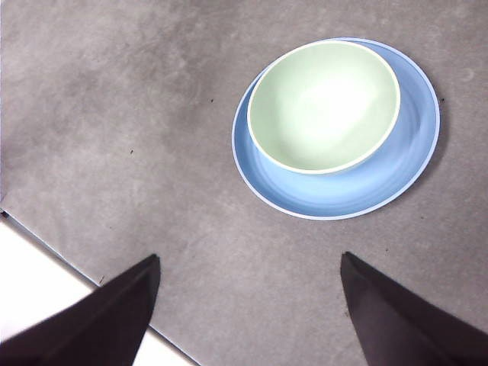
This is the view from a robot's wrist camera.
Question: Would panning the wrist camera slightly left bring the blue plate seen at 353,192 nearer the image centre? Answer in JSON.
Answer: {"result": "no"}

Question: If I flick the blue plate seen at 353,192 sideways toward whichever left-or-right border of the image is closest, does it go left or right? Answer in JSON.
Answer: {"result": "right"}

